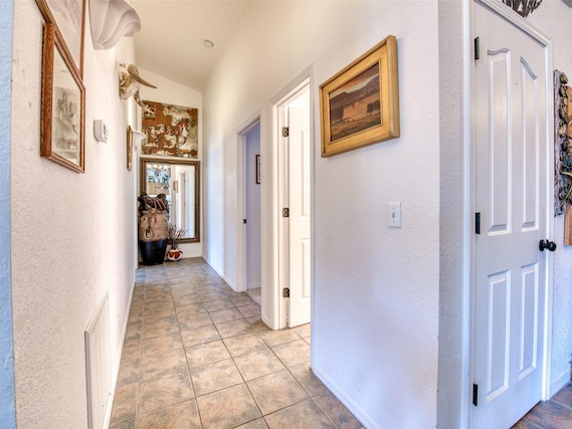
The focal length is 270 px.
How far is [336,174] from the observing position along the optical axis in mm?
1521

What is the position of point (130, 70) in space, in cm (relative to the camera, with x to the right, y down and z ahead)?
(-124, -114, 210)

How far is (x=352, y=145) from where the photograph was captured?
1.36 m

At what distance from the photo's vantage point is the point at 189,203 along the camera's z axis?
524 cm

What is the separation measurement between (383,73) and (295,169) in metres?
1.27

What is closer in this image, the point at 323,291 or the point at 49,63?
the point at 49,63

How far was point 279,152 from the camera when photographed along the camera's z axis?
228cm

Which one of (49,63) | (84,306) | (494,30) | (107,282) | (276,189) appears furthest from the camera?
(276,189)

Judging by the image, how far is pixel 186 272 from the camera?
4.19 meters

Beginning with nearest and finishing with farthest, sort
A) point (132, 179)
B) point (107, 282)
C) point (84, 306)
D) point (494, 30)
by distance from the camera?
1. point (84, 306)
2. point (494, 30)
3. point (107, 282)
4. point (132, 179)

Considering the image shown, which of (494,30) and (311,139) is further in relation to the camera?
(311,139)

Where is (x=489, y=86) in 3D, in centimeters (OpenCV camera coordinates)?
(88, -56, 119)

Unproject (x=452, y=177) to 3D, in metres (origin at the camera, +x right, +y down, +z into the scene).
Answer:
(0.63, -0.14, 1.04)

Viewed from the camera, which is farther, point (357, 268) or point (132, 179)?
point (132, 179)

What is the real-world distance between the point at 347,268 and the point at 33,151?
1.32m

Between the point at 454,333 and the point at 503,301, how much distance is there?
1.33 ft

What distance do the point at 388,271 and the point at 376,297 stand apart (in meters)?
0.15

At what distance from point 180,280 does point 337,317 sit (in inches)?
113

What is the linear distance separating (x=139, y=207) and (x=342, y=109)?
4.23 meters

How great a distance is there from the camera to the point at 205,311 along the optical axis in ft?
8.98

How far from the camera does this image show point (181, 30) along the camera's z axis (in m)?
3.35

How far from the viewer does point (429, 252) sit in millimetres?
1042

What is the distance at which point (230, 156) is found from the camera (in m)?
3.39
